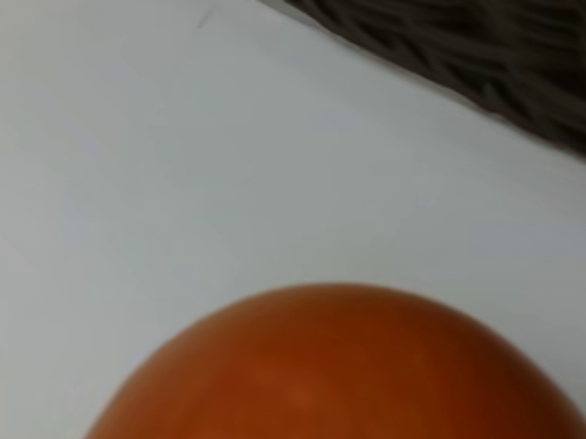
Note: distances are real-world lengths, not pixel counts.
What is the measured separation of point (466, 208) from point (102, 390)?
0.07 meters

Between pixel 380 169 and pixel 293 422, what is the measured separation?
10.0 centimetres

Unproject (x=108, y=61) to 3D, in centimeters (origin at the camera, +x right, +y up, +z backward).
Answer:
(-3.9, 3.4, -21.8)

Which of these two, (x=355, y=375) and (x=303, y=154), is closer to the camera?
(x=355, y=375)

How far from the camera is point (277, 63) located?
0.21 meters

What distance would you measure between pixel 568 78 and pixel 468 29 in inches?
0.71

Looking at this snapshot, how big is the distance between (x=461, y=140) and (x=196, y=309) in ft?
0.20

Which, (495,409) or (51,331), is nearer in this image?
(495,409)

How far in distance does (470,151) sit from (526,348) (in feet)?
0.14

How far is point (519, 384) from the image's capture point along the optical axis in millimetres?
109

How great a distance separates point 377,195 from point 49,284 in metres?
0.06

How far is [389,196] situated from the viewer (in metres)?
0.19

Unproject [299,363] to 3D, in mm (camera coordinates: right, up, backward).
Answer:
(1, -15, -106)

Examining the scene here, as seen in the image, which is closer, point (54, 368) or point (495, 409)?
point (495, 409)

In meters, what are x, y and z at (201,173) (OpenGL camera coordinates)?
(-0.018, 0.009, -0.199)

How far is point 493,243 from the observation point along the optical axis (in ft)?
0.60

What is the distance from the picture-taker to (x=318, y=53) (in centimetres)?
21.3

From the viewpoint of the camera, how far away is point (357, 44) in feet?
0.66

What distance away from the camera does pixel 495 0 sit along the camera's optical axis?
6.15 inches

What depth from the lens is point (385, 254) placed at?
184 millimetres

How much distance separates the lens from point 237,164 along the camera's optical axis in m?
0.20
